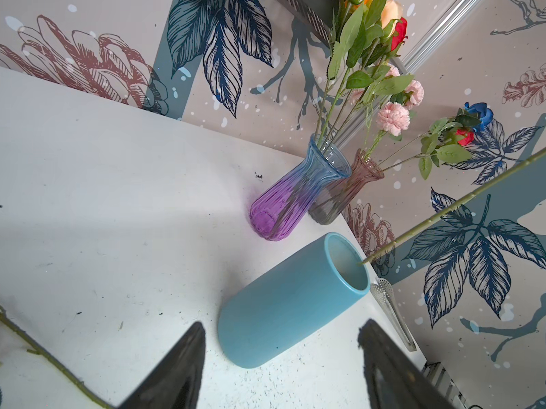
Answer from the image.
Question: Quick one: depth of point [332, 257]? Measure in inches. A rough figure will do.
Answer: 11 in.

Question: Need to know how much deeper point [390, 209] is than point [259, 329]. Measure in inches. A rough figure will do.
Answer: 18 in.

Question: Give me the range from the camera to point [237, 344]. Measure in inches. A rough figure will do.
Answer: 12 in.

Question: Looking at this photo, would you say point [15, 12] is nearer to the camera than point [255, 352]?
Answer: No.

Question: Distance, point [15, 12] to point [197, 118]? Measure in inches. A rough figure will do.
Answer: 13 in.

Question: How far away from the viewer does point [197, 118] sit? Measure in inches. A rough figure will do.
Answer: 24 in.

